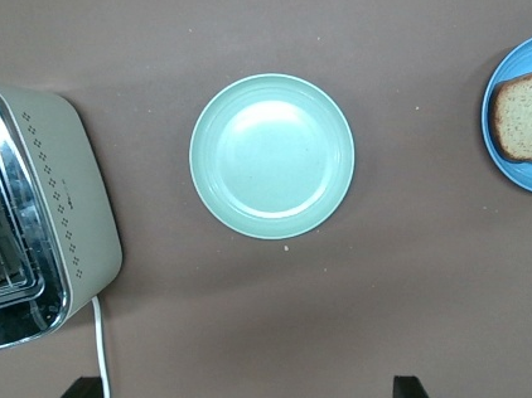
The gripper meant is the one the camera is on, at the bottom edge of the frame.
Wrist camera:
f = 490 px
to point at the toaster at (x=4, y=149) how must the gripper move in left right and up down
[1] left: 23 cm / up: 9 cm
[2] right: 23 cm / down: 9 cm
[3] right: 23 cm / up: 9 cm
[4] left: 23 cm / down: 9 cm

[1]

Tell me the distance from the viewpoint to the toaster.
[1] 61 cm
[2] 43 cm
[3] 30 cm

[2]

